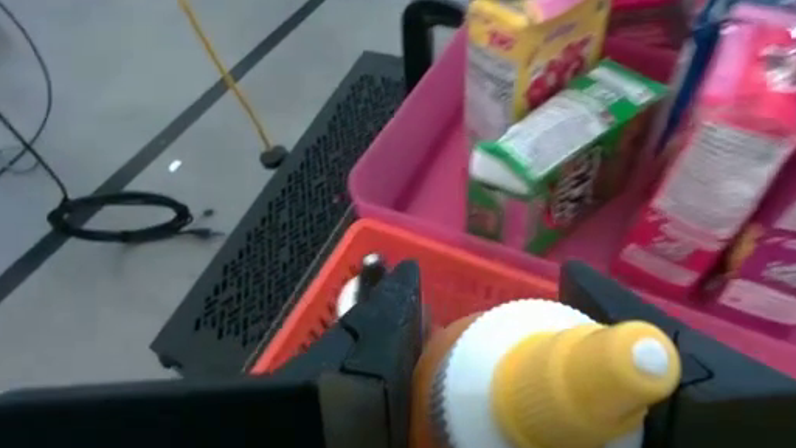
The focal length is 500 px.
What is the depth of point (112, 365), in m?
1.093
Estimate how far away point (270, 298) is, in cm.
55.5
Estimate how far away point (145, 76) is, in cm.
178.0
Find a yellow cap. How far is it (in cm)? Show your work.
Position in the image: (579, 380)
Opposite edges: (493, 409), (678, 376)
Size in pixels = sqrt((678 - 493)**2 + (409 - 376)**2) = 188 px
True size ~ 2.2 cm
Distance = focal length * true size / size in pixels = 500 * 2.2 / 188 = 5.9 cm
